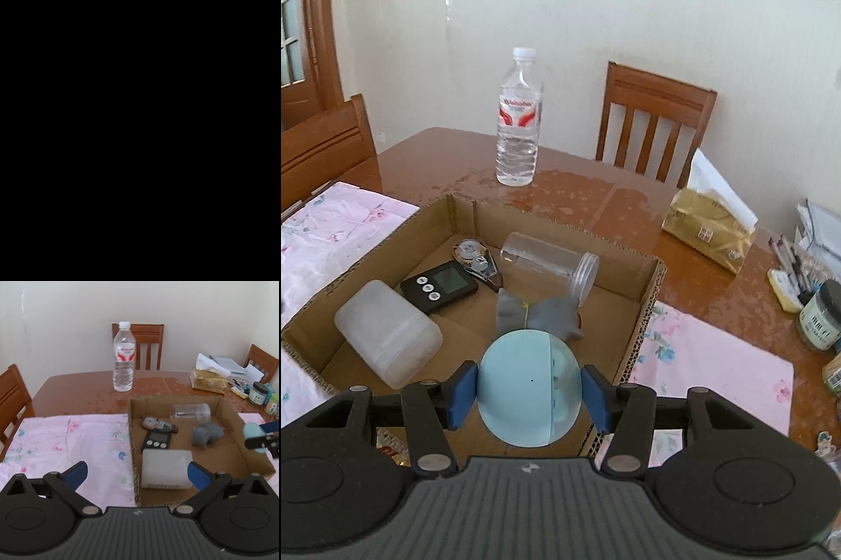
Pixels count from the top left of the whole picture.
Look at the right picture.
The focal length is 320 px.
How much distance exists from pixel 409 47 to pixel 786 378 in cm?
181.0

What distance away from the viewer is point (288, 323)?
0.190m

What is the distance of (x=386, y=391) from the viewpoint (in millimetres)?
229

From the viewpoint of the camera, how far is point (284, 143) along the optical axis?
400 millimetres

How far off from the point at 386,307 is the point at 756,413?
36.6 centimetres

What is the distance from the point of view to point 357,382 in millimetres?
232

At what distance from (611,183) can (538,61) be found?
2.834ft

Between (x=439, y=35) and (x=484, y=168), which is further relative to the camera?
(x=439, y=35)

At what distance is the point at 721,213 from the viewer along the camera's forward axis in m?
0.400

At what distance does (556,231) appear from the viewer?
1.049ft

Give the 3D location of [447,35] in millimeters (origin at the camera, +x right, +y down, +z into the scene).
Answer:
(-466, -1103, 1052)

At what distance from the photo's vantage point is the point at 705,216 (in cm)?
40.4

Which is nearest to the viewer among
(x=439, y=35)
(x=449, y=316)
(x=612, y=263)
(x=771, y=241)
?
(x=449, y=316)

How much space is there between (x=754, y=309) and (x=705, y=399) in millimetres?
357

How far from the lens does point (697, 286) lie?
0.384m

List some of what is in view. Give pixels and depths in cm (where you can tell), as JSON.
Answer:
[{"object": "frosted white plastic container", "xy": [388, 334], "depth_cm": 22.1}, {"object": "shallow brown cardboard box", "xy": [646, 297]}, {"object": "grey toy animal figures", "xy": [541, 315], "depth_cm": 25.7}]

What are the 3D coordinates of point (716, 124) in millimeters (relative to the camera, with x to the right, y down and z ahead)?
(566, -554, 949)

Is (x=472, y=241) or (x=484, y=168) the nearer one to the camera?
(x=472, y=241)
